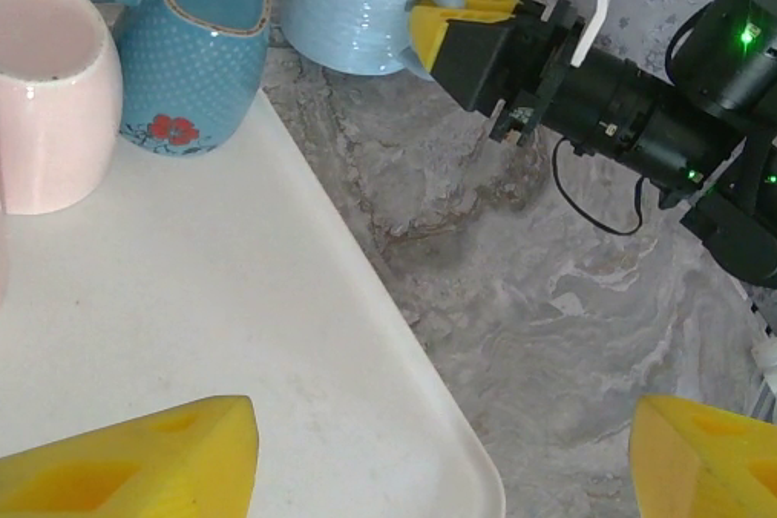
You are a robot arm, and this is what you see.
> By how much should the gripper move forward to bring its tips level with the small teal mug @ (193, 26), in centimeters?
20.8 cm
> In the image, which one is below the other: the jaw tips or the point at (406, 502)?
the point at (406, 502)
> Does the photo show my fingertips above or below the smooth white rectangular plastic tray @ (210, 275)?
below
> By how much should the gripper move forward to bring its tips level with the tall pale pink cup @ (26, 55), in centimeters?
15.6 cm
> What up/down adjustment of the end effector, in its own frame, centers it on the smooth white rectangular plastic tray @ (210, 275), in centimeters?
10.9 cm down
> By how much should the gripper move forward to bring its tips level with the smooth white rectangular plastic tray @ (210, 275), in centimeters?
21.5 cm
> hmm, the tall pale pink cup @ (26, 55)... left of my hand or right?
left
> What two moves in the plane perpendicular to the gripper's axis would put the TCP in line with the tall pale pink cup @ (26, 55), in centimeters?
15.8 cm left / 2.5 cm up
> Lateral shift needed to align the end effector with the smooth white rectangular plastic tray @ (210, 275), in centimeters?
12.9 cm left
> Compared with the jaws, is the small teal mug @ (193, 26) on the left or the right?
left
